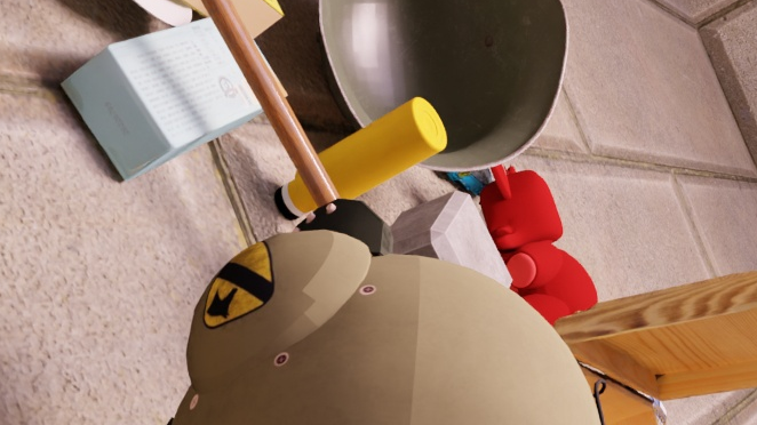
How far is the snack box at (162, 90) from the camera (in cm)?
73.6
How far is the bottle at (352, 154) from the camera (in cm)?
80.5
